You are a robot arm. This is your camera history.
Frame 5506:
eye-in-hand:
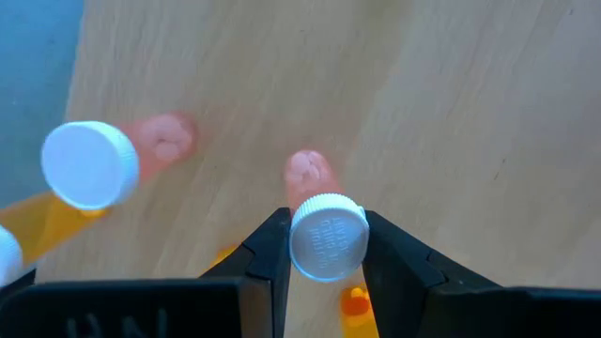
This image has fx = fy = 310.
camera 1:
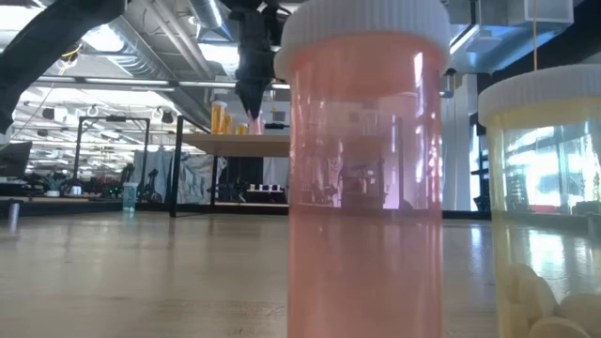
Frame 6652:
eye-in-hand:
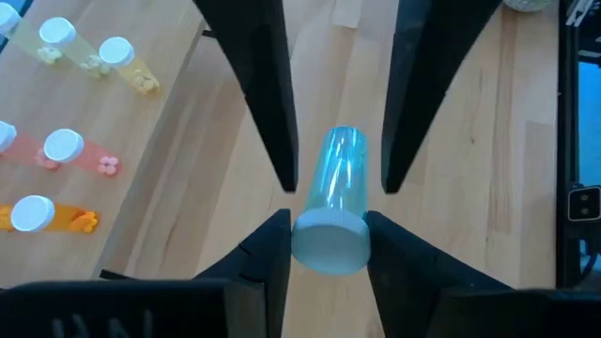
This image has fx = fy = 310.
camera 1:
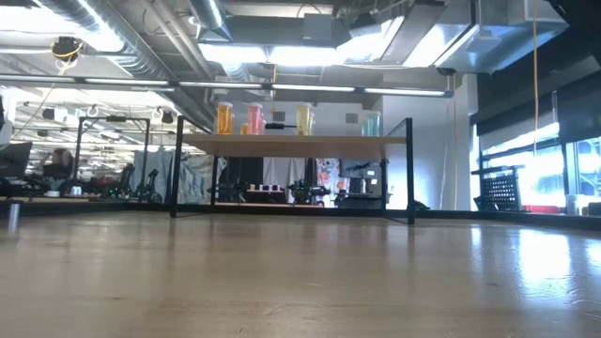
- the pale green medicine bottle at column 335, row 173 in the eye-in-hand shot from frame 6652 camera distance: 11.4 centimeters
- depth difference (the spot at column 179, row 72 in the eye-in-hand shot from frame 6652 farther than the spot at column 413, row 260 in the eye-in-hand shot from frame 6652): 25.7 centimeters
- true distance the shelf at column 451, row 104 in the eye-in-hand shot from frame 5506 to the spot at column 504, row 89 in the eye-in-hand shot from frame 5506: 2.5 centimeters
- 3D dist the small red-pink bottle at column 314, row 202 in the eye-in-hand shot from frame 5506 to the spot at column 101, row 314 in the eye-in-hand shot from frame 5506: 6.4 centimeters
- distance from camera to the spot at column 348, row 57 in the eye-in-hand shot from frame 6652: 50.2 centimeters
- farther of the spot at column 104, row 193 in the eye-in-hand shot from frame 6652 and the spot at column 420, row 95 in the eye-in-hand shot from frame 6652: The spot at column 104, row 193 in the eye-in-hand shot from frame 6652
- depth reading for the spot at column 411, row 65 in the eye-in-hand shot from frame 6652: 8.2 centimeters
